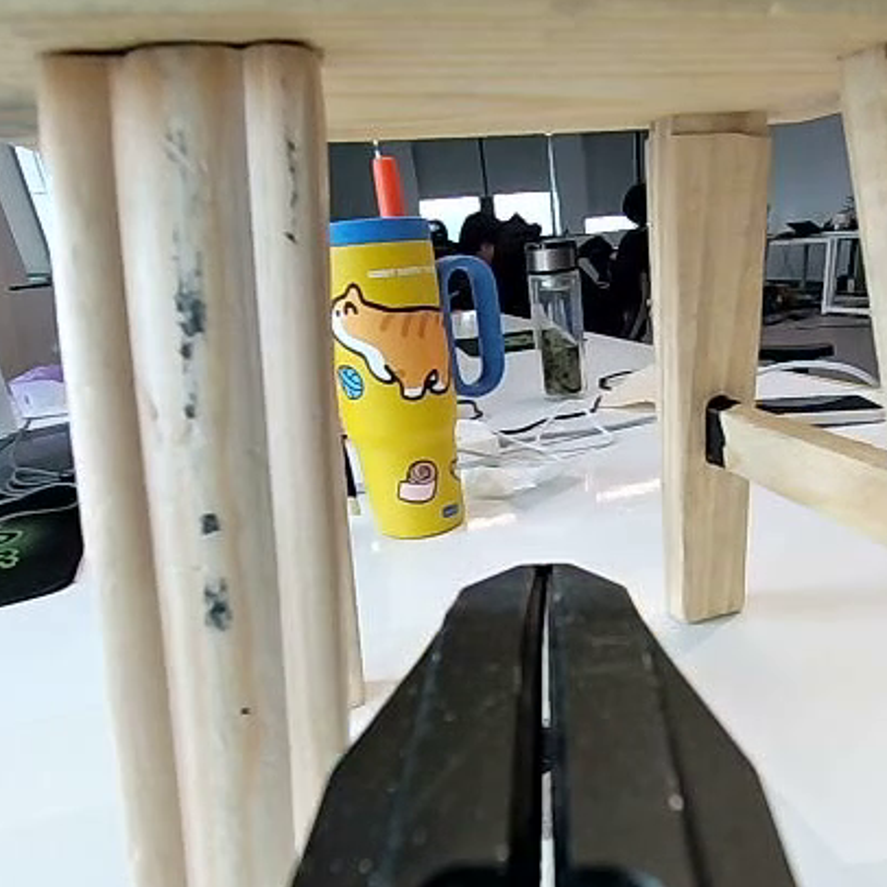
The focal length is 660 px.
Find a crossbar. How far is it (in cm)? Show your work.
Pixel: (820, 475)
Edges: (802, 504), (835, 432)
Apparent size = sqrt((835 - 802)^2 + (504 - 432)^2) = 79 px
True size: about 2.4 cm
Depth = focal length * true size / apparent size = 660 * 2.4 / 79 = 20.1 cm
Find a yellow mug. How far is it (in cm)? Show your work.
Pixel: (396, 383)
Edges: (409, 216), (430, 535)
Apparent size = sqrt((430 - 409)^2 + (535 - 216)^2) = 320 px
True size: about 20.7 cm
Depth = focal length * true size / apparent size = 660 * 20.7 / 320 = 42.7 cm
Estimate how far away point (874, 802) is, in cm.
22.0
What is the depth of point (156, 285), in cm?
9.4
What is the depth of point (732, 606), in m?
0.329
